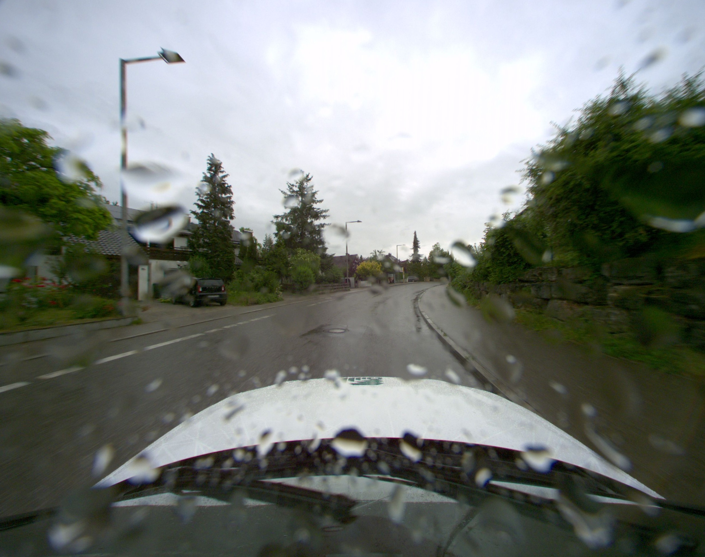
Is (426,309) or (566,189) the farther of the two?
(426,309)

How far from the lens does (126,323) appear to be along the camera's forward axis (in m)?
8.04

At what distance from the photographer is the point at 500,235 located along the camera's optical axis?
930cm

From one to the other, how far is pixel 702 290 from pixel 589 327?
5.64 feet

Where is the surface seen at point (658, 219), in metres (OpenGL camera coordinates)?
(5.78, 1.08, -5.07)

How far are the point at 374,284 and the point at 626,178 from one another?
4121 cm

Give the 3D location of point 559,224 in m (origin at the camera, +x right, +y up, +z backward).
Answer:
(4.59, 1.17, -6.00)

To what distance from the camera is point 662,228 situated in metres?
4.82

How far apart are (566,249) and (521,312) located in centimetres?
204

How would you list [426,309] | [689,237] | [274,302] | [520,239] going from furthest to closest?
[274,302]
[426,309]
[520,239]
[689,237]

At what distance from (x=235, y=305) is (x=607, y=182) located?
46.8 feet

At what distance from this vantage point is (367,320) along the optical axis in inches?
370

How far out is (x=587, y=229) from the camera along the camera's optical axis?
17.9 feet

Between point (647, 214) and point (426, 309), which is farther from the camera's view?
point (426, 309)

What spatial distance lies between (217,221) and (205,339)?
16760mm

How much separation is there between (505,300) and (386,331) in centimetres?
504

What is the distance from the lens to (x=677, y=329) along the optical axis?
3924mm

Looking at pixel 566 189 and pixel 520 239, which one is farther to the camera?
pixel 520 239

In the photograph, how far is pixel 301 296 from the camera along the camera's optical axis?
67.3ft

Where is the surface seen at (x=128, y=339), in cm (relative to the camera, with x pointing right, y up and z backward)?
(-554, -150, -639)

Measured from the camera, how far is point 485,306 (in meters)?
10.5

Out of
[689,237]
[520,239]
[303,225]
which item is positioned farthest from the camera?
[303,225]

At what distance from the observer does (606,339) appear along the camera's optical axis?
4666 mm
